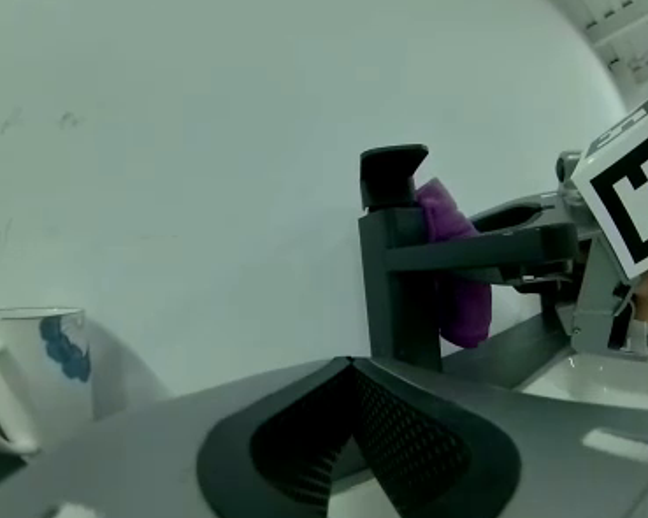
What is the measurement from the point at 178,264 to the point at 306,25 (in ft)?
0.98

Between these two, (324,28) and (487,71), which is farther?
(487,71)

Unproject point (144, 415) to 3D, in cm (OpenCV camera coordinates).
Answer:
(-14.0, 12.3, 17.5)

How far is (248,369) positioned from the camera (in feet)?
0.68

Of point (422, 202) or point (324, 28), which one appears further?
point (324, 28)

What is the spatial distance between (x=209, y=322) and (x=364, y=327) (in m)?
0.14

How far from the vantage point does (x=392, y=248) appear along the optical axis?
17.8 cm

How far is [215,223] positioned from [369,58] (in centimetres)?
26.9

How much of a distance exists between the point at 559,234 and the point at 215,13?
36.1 centimetres

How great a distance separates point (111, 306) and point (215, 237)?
0.318ft

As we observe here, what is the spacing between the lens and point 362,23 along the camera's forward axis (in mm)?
273

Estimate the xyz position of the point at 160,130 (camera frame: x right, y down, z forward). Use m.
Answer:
(-0.142, -0.106, 0.194)

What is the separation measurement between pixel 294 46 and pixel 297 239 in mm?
217

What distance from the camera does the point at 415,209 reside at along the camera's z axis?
0.600ft

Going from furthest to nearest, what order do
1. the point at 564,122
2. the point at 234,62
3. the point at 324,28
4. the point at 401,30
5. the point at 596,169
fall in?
the point at 564,122 > the point at 401,30 > the point at 324,28 > the point at 234,62 > the point at 596,169

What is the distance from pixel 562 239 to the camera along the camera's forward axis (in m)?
0.08

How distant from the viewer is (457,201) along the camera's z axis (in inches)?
11.74

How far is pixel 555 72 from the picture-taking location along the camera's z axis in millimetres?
466

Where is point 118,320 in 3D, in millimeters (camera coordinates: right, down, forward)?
(-156, 49, 177)

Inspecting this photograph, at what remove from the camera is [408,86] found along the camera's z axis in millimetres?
287

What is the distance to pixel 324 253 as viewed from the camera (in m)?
0.24

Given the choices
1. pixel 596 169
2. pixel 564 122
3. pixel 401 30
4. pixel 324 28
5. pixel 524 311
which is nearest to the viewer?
pixel 596 169
